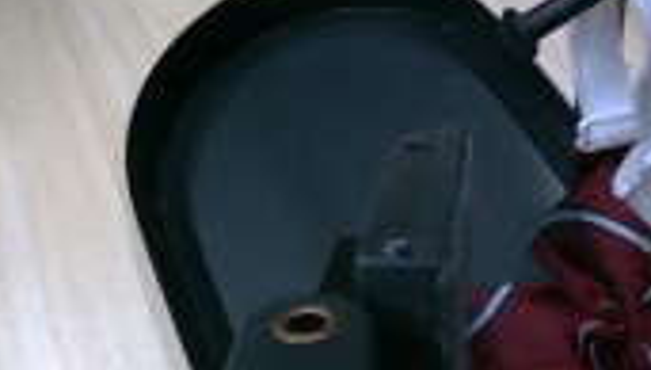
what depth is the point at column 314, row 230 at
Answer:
31.8 centimeters
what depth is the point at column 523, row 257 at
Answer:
29.2 centimeters
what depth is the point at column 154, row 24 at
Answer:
39.3 centimeters
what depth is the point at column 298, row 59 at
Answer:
36.2 centimeters
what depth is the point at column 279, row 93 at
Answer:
35.5 centimeters
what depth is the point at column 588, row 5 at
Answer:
12.5 centimeters
